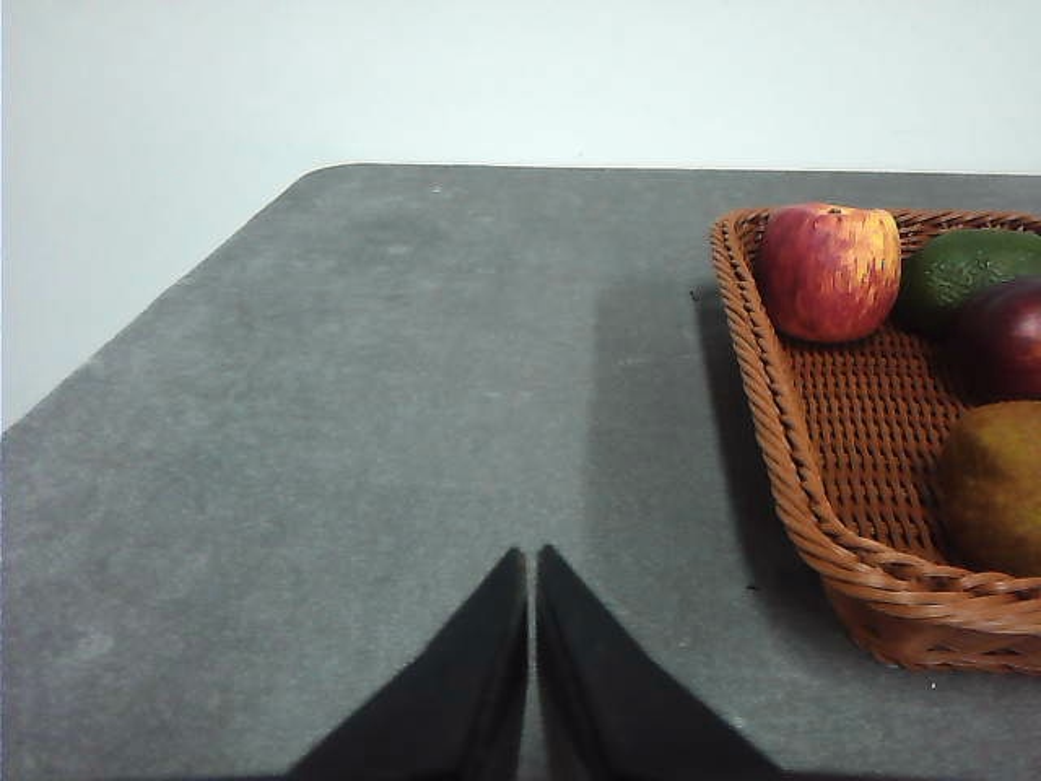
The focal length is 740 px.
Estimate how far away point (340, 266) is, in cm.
50.8
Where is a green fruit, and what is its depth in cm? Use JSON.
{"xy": [960, 264], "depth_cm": 36.9}
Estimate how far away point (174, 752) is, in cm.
21.5
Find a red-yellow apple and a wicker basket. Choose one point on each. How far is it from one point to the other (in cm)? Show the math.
Red-yellow apple: pixel (830, 259), depth ≈ 35.6 cm
Wicker basket: pixel (854, 418), depth ≈ 33.8 cm
Offset across the image ≈ 7.6 cm
Depth offset = 35.6 − 33.8 = 1.8 cm
Straight-line distance = √(offset across the image² + depth offset²) = √(7.6² + 1.8²) = 7.8 cm
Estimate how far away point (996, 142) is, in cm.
66.6
